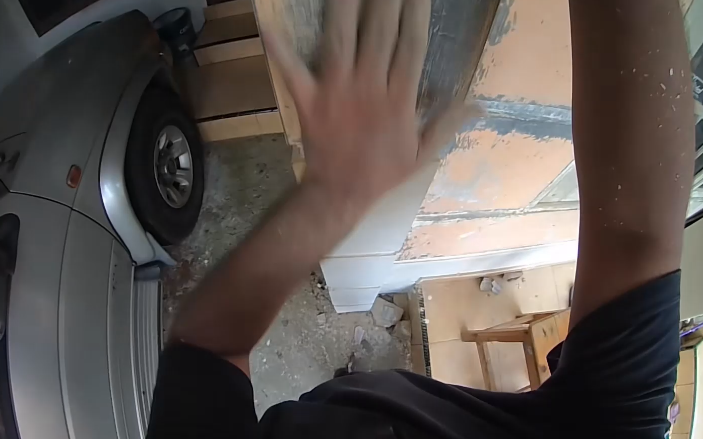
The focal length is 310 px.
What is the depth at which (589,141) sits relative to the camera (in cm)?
14.8

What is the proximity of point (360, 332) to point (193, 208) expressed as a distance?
1.131 meters

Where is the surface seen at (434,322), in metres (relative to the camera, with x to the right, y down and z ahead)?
(0.347, 0.431, 1.215)

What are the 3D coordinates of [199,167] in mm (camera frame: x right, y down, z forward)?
(-906, -317, 1668)

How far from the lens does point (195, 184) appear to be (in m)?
1.599

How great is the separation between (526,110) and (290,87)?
33.0cm

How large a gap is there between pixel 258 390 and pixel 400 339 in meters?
0.757

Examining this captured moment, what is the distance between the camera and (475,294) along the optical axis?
1.258m

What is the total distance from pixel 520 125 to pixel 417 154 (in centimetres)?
26.1

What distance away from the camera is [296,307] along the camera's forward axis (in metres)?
1.454

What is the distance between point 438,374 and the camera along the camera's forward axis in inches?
43.17

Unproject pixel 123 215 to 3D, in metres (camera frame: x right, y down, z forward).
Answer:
(-0.862, -0.021, 0.934)

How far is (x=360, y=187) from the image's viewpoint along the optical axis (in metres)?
0.226

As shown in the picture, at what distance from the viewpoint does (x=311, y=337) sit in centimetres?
142.0

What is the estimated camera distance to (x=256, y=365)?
53.49 inches

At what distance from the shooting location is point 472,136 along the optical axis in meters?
0.399
